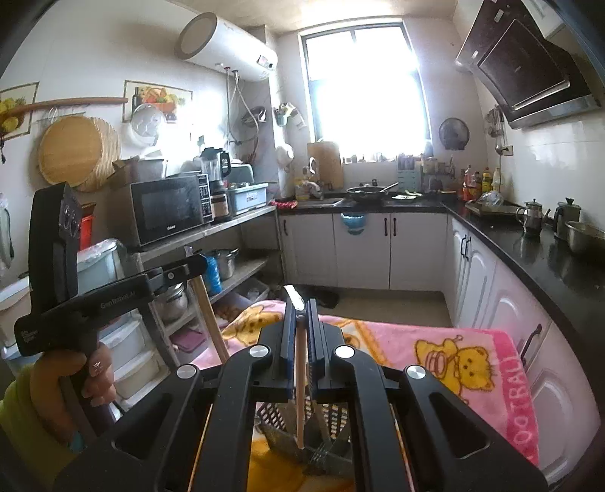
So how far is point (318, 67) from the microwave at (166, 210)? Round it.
2.1 metres

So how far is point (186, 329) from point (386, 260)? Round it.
1.4 metres

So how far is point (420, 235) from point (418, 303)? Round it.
0.5 metres

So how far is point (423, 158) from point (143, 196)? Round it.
2.0 metres

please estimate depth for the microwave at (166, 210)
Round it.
0.9 metres

